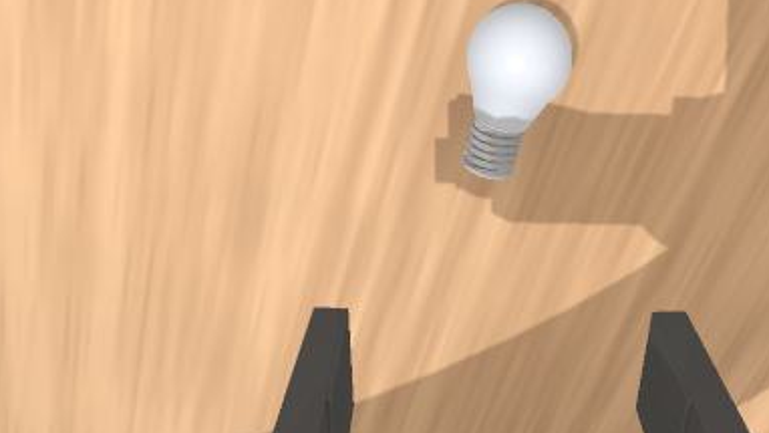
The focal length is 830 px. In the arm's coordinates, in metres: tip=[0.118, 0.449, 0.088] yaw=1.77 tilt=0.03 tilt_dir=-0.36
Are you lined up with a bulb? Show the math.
Bulb: at (512, 81)
Going straight down, the gripper lands at: (483, 103)
Error right in the image ≈ 0.008 m
Error up in the image ≈ 0.010 m
Image right, in the arm's axes = (cos(yaw), sin(yaw)) = (cos(1.77), sin(1.77)) = (-0.198, 0.980)
Image up, in the arm's axes = (-sin(yaw), cos(yaw)) = (-0.980, -0.198)
Move = error right * image right + error up * image up = 0.008 * (-0.198, 0.980) + 0.010 * (-0.980, -0.198) = (-0.011, 0.006) m
Target = tip + move = (0.118, 0.449) + (-0.011, 0.006) = (0.107, 0.455) m
Distance to move = sqrt((-0.011)^2 + 0.006^2) = 0.013 m
Lined up (within 0.02 m)? 0.013 < 0.02, so yes
